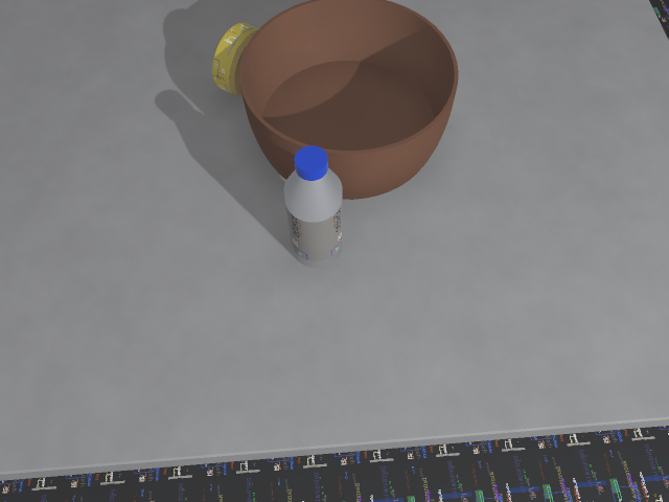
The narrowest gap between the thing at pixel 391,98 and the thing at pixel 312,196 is 2.4 cm.
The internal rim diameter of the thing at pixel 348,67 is 23.3 cm.
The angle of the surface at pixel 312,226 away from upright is 0 degrees.
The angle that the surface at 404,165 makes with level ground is 85 degrees.
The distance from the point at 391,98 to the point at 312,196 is 27.1 cm.
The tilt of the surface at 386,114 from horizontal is 0 degrees.
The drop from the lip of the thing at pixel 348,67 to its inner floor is 9.0 cm.
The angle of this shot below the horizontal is 60 degrees.
